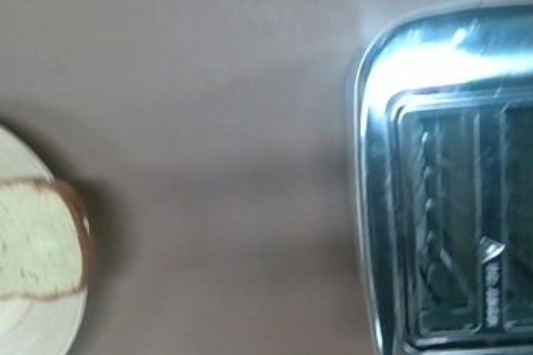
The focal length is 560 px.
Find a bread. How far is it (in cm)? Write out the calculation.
Pixel: (29, 236)
Opposite edges: (14, 180), (41, 297)
Span in the image = √((41 − 14)² + (297 − 180)²) = 120 px
Physical span ≈ 11.8 cm
Depth = focal length × physical span / span in the image = 560 × 11.8 / 120 = 55.1 cm
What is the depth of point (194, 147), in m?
0.527
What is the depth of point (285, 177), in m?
0.525
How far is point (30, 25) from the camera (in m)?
0.516
